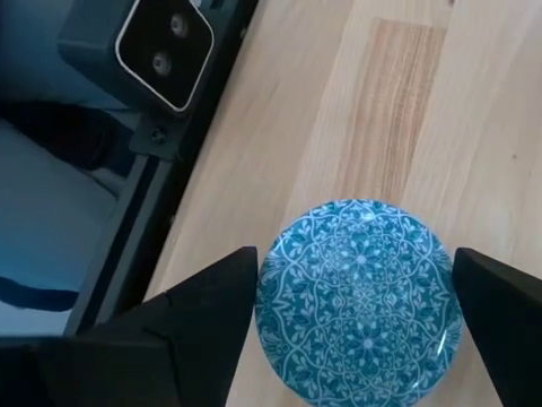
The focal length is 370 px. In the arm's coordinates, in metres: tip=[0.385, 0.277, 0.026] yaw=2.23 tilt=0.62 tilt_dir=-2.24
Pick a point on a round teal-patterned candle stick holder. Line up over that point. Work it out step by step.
Round teal-patterned candle stick holder: pixel (358, 310)
Going straight down, the gripper lands at: (361, 264)
Offset right in the picture ≈ 0.000 m
Offset up in the picture ≈ -0.013 m
Picture right, in the arm's axes = (cos(yaw), sin(yaw)) = (cos(2.23), sin(2.23)) = (-0.612, 0.790)
Picture up, in the arm's axes = (-sin(yaw), cos(yaw)) = (-0.790, -0.612)
Move = offset right × picture right + offset up × picture up = 0.000 × (-0.612, 0.790) + (-0.013) × (-0.790, -0.612) = (0.010, 0.008) m
Goal = tip + move = (0.385, 0.277) + (0.010, 0.008) = (0.395, 0.285) m
Length of the move = √(0.010² + 0.008²) = 0.013 m
Already lined up (within 0.02 m)? 0.013 < 0.02, so yes
